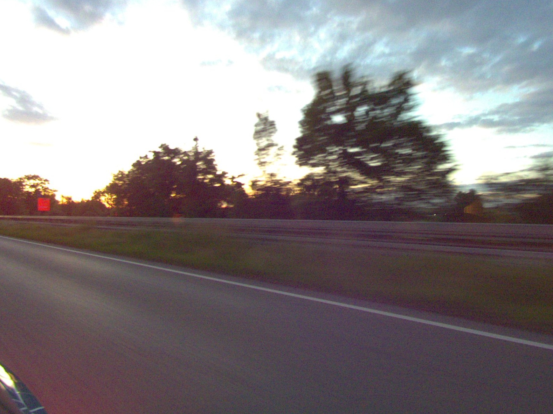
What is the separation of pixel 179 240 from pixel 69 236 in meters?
10.0

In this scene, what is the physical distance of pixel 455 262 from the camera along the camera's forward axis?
6600 mm

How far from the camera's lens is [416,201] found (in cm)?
2031

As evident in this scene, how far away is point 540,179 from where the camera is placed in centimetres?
1665

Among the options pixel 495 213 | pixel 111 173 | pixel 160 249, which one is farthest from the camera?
pixel 111 173

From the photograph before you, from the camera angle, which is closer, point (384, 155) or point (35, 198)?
point (384, 155)

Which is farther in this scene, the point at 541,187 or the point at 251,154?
the point at 251,154

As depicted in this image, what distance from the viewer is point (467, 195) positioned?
62.2 ft

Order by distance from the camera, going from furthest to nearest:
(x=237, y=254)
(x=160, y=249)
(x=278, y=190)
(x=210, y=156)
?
(x=210, y=156) → (x=278, y=190) → (x=160, y=249) → (x=237, y=254)

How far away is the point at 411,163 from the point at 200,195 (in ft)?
71.2

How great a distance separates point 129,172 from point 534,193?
44228mm

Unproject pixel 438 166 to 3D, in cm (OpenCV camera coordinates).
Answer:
(930, -224, 1983)

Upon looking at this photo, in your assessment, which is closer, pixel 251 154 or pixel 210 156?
pixel 251 154

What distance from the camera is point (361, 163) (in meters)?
22.6

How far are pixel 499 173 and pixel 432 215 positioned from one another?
13.5 feet

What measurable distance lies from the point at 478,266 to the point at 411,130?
13521 millimetres

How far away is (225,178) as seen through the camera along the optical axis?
36.6 meters

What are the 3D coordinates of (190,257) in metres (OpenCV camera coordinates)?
(-2.45, 1.40, 10.06)

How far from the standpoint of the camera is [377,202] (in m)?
21.9

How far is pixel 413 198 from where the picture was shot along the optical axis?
20.3 meters

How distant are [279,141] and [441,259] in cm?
2178

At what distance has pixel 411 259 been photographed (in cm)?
718

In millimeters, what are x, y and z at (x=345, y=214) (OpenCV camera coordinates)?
(4687, 519, 23408)
